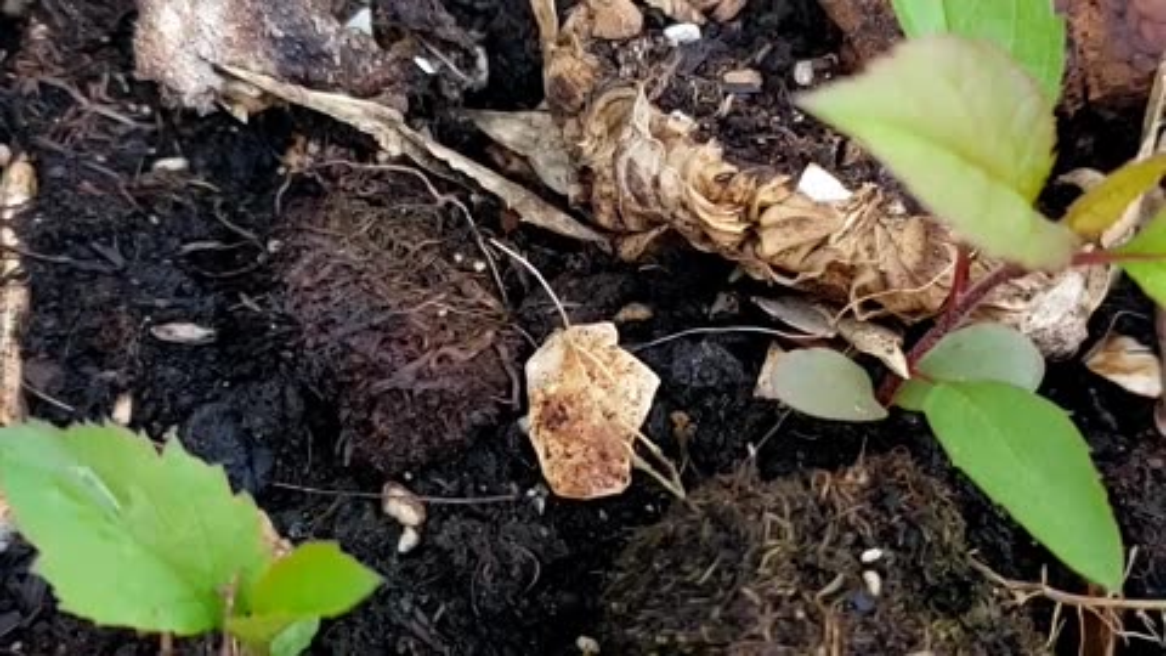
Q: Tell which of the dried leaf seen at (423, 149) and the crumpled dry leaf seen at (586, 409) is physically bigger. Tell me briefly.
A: The dried leaf, at its longest.
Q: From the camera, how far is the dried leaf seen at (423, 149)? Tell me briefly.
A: Close to 34.5 centimetres.
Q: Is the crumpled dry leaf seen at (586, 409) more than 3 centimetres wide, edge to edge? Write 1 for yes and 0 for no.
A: 0
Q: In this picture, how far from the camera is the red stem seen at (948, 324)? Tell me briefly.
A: Roughly 30.8 centimetres.
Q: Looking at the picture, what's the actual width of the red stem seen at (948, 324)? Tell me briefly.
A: About 0.2 centimetres across.
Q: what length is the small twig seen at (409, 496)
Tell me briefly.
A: It's about 3.4 centimetres long.
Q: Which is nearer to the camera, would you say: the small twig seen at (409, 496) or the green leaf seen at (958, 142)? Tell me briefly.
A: The closer one is the green leaf.
